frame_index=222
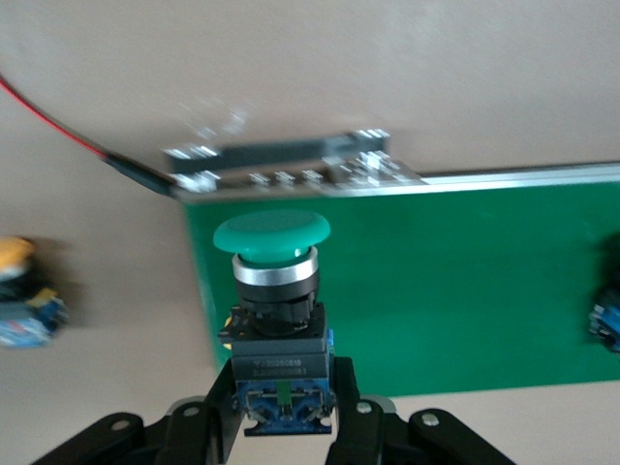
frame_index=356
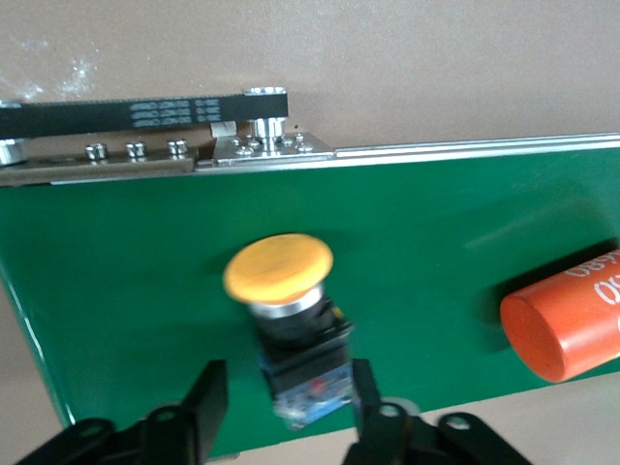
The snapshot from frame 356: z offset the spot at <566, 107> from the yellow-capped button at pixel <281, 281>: 10 cm
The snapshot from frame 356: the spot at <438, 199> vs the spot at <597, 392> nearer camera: the spot at <438, 199>
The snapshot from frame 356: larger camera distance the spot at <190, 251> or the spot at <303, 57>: the spot at <303, 57>
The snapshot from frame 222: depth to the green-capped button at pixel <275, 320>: 13 cm
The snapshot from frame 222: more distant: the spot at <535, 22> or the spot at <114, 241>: the spot at <114, 241>
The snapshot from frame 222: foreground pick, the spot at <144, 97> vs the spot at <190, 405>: the spot at <190, 405>
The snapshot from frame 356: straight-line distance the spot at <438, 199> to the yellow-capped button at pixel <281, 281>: 8 cm
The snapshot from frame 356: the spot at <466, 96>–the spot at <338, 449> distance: 30 cm
